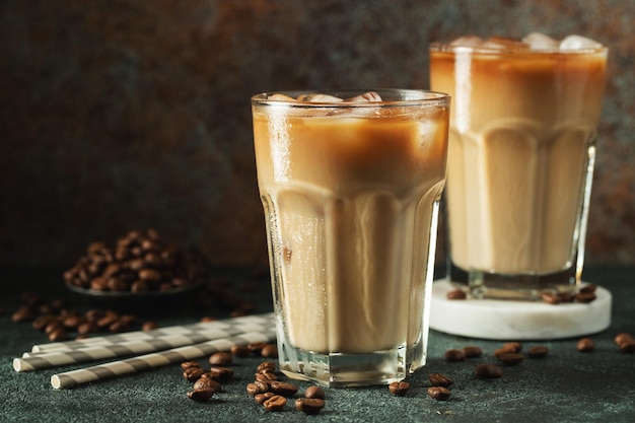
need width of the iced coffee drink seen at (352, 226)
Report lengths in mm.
77 millimetres.
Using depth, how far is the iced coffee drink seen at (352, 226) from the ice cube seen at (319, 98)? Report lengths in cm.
6 centimetres.
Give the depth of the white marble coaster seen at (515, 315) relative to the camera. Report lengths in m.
0.79 metres.
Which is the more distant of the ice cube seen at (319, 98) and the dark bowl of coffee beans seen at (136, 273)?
The dark bowl of coffee beans.
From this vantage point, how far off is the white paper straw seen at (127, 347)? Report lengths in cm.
76 centimetres.
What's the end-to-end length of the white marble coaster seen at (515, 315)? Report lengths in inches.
4 inches.
